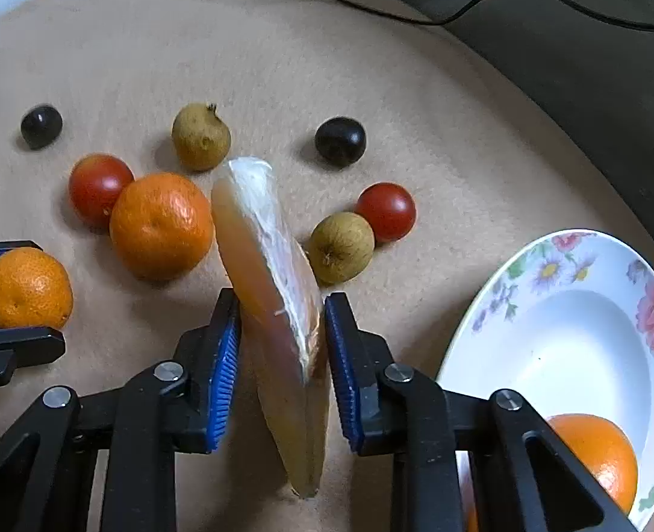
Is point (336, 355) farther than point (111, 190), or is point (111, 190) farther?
point (111, 190)

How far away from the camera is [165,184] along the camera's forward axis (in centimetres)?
12.1

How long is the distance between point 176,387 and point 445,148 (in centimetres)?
17.0

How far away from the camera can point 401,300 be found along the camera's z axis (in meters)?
0.152

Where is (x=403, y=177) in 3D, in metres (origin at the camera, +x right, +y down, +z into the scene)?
(0.038, -0.041, 0.173)

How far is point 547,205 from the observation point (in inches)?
7.17

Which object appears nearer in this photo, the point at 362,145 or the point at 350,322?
the point at 350,322

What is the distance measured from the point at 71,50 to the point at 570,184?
33.3 centimetres

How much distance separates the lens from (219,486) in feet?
0.378

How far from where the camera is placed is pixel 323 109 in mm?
180

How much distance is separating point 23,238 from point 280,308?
134mm

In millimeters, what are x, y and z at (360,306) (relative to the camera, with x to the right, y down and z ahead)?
(14, 17, 149)

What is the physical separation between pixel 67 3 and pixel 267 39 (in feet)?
0.597

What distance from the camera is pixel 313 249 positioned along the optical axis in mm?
142

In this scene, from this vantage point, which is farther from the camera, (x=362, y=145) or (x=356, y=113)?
(x=356, y=113)

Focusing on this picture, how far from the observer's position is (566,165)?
197 mm

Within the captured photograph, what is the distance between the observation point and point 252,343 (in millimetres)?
103

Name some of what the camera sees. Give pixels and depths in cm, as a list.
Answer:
- long plastic-wrapped orange fruit slice (270, 262): 9.0 cm
- floral plate (547, 250): 13.8 cm
